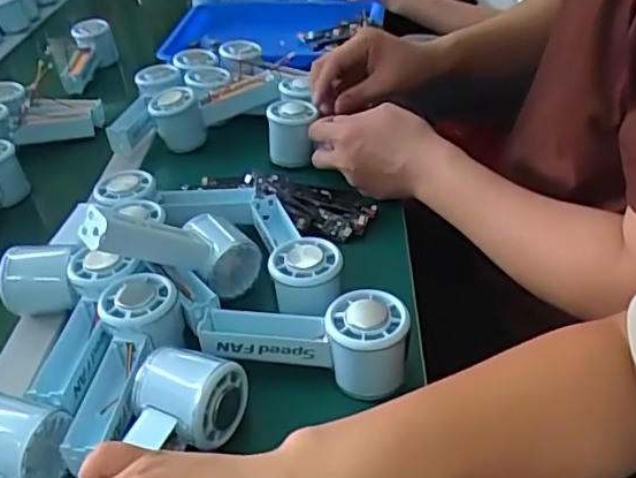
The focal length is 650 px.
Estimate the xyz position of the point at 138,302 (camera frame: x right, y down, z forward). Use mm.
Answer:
(-133, 47, 477)

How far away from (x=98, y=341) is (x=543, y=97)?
0.48 metres

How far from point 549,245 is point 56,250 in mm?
390

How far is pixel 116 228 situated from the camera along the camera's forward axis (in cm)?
47.0

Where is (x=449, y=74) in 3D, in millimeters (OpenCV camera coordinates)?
(143, -179, 713)

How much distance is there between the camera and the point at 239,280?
553 millimetres

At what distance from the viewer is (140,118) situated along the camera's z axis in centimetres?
76.5

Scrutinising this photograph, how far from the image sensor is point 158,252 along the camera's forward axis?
499 millimetres

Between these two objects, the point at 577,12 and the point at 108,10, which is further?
the point at 108,10

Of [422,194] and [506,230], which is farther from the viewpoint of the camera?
[422,194]

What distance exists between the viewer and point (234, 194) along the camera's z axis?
614mm

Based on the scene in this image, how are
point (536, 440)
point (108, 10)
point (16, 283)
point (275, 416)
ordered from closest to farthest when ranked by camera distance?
point (536, 440) < point (275, 416) < point (16, 283) < point (108, 10)

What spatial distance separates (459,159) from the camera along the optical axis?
1.895 feet

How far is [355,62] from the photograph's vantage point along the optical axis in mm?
663

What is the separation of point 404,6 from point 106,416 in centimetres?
88.9

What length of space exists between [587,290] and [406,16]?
0.79 metres

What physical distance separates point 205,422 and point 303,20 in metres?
0.86

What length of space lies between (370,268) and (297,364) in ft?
0.49

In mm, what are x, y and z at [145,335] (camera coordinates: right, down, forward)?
(-124, 70, 465)

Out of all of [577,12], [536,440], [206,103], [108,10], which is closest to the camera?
[536,440]

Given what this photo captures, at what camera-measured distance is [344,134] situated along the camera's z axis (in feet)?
2.06

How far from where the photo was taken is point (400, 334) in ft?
1.41
